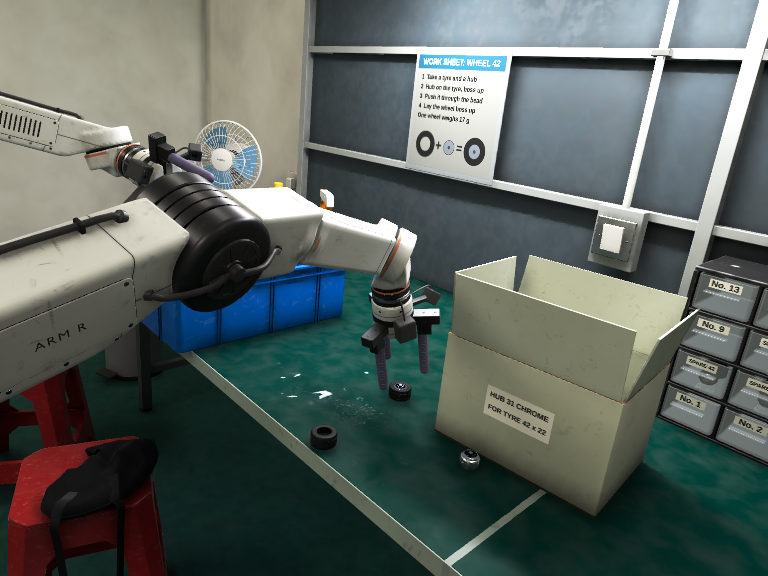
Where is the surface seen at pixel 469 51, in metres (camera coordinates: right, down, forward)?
(0.220, -0.610, 1.445)

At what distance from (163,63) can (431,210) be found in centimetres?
163.7

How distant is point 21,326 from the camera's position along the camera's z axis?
0.388m

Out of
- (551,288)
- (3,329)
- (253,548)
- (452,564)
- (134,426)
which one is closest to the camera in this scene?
(3,329)

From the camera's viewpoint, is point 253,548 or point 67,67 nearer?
point 253,548

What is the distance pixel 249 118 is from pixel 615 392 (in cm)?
212.7

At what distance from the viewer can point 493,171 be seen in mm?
1446

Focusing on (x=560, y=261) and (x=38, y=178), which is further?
(x=38, y=178)

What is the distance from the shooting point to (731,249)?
1098 mm

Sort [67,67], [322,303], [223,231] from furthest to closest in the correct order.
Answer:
1. [67,67]
2. [322,303]
3. [223,231]

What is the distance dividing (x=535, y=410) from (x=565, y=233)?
0.662 metres

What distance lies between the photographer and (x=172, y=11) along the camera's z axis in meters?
2.494

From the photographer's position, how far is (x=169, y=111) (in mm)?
2613

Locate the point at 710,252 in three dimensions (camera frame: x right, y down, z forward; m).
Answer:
(0.656, -0.071, 1.126)

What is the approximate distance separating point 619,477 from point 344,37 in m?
1.552

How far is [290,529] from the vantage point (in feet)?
5.633

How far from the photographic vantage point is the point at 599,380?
0.735 m

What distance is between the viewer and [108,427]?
2.121 m

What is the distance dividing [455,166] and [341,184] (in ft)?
1.749

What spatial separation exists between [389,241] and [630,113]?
732 mm

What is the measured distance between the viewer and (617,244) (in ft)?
3.924

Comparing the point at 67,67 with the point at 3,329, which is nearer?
the point at 3,329

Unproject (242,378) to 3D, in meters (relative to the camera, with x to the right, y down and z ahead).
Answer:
(-0.266, 0.170, 1.053)
